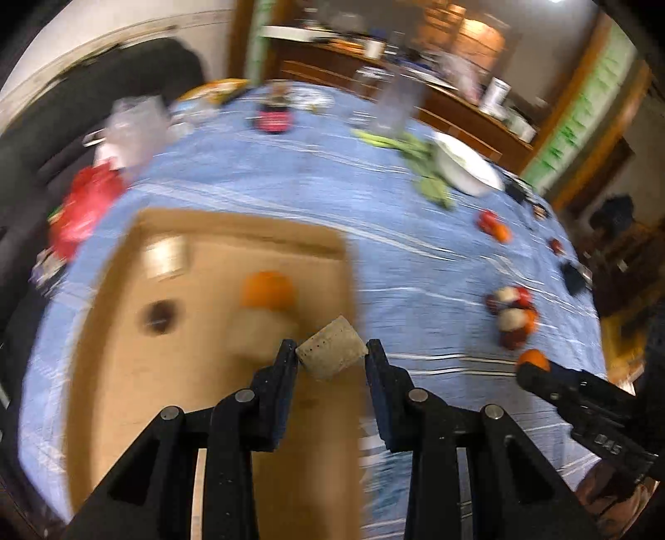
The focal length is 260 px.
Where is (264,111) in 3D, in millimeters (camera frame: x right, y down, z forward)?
(-102, -258, 319)

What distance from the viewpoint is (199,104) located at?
665 millimetres

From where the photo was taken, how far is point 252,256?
229mm

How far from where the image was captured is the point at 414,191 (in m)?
0.34

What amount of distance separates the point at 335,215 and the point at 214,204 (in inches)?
5.40

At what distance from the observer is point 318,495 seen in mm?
136

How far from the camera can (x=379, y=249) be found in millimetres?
278

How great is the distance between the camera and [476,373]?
22.5 cm

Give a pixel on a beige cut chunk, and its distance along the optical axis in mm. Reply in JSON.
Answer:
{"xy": [333, 353], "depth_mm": 110}

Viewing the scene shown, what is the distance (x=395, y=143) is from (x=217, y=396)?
45.1cm

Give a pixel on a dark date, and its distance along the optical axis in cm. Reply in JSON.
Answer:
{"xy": [159, 316], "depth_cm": 15.6}

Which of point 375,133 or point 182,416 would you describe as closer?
point 182,416

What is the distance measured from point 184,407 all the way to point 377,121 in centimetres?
48.6

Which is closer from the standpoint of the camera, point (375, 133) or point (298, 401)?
point (298, 401)

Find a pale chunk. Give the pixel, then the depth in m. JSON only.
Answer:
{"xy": [258, 328], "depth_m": 0.164}

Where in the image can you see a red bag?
(83,204)

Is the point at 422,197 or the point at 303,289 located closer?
the point at 303,289

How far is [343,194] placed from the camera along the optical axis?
30.0 cm

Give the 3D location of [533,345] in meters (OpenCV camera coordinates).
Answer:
(0.281, 0.092, 0.266)

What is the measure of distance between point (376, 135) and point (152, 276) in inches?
16.48

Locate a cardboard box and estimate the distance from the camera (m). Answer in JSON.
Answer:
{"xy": [125, 332], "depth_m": 0.157}

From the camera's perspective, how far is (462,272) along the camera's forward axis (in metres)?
0.29
